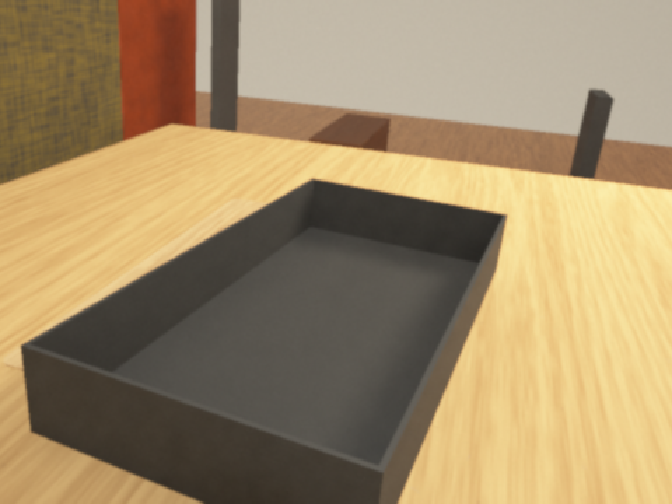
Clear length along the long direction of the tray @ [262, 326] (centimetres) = 35
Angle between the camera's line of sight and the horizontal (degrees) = 22
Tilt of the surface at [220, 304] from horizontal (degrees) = 1
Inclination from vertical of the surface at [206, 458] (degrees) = 0
